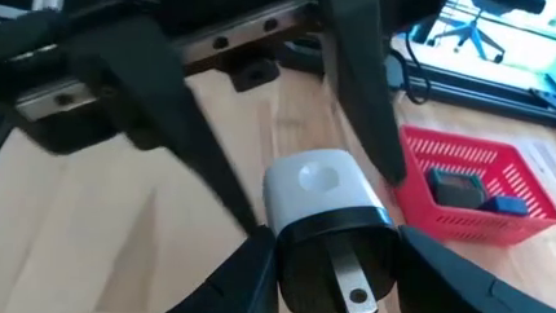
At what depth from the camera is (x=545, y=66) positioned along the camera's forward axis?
319.3 cm

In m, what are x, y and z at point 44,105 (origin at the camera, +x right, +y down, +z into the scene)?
(-0.083, -0.018, 0.155)

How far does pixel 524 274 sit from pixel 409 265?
391mm

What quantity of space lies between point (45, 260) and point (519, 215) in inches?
15.35

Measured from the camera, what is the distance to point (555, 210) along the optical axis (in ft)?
1.276

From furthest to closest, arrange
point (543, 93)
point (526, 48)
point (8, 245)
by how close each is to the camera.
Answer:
point (526, 48), point (543, 93), point (8, 245)

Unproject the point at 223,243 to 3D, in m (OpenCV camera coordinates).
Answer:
(-0.044, 0.070, 0.338)

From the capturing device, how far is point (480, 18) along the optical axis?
3.270 meters

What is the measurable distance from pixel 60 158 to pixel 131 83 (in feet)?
0.855

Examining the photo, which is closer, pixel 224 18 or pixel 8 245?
pixel 224 18

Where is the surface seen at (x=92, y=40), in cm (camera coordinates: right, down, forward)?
(-5.9, -3.7, 13.8)

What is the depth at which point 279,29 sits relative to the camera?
0.166 metres

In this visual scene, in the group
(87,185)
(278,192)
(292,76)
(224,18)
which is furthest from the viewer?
(292,76)

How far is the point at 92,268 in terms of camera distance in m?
0.296

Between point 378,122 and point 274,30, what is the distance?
0.203 ft

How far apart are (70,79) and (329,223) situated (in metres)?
0.110

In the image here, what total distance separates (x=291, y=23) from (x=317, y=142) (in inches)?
11.92

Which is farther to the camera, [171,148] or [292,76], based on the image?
[292,76]

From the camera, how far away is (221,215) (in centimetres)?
35.8

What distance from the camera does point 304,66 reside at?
0.567 meters

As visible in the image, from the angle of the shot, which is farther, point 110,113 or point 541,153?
point 541,153

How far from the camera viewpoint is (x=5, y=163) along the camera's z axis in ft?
1.122

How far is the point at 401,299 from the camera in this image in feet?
0.304
